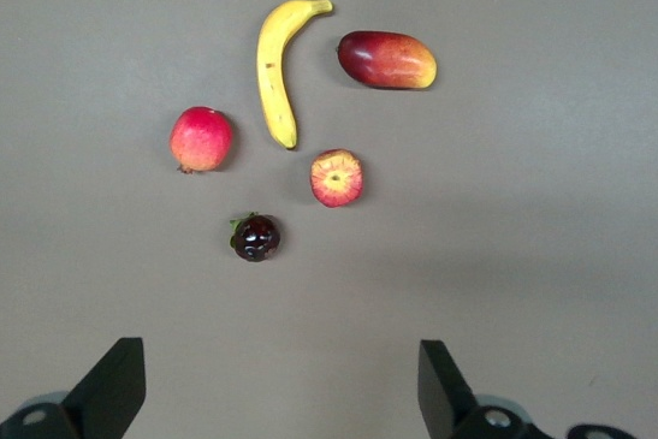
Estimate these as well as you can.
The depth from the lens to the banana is 57.2 centimetres.
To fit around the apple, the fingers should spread 6.2 centimetres.
